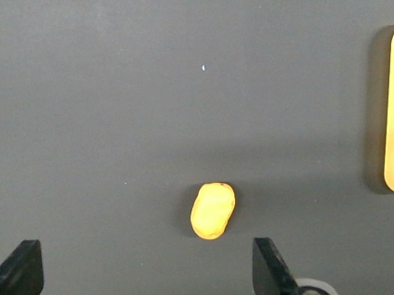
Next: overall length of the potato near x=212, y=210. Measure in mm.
Somewhere around 91 millimeters.
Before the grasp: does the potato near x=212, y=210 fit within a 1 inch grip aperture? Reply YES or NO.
NO
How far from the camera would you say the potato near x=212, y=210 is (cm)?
54.0 centimeters or so.
